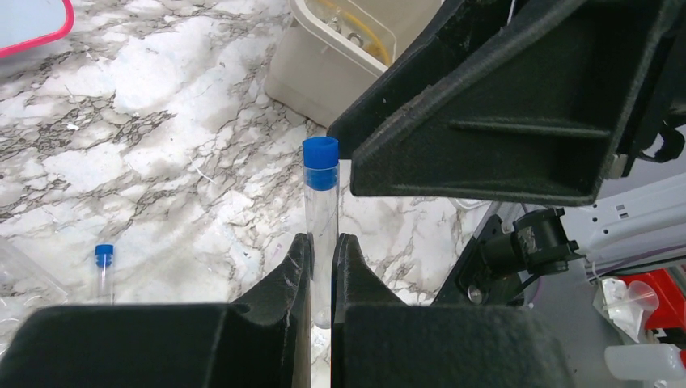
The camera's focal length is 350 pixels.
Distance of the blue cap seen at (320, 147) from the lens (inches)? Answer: 4.5in
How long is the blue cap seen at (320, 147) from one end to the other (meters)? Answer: 0.018m
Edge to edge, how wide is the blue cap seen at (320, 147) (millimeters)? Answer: 11mm
